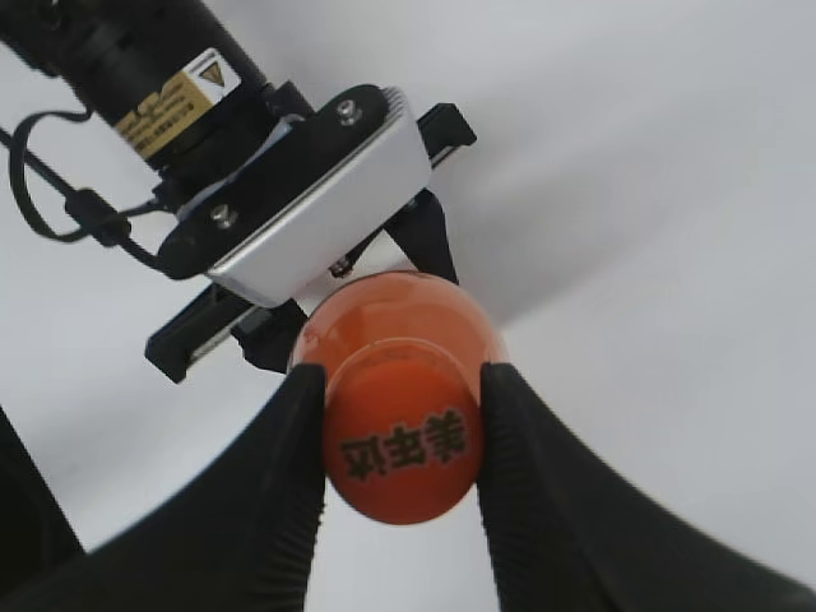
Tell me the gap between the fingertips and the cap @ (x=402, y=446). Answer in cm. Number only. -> 1.7
